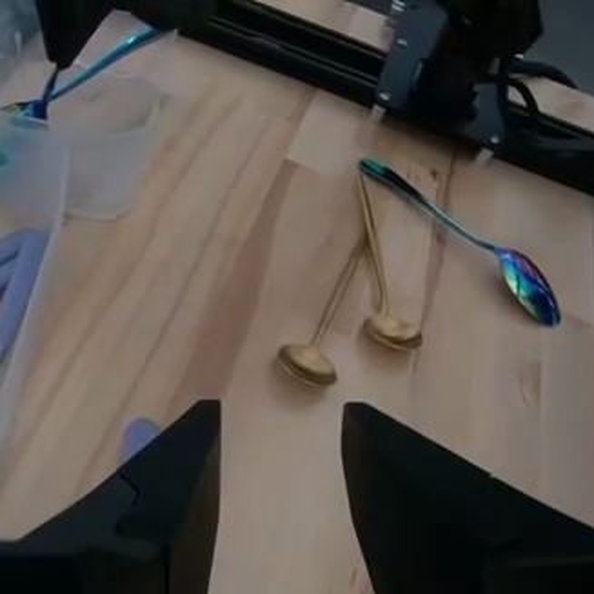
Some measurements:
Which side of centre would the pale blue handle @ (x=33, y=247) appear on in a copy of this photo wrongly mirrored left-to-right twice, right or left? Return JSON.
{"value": "left"}
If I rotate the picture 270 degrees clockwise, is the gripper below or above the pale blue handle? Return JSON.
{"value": "above"}
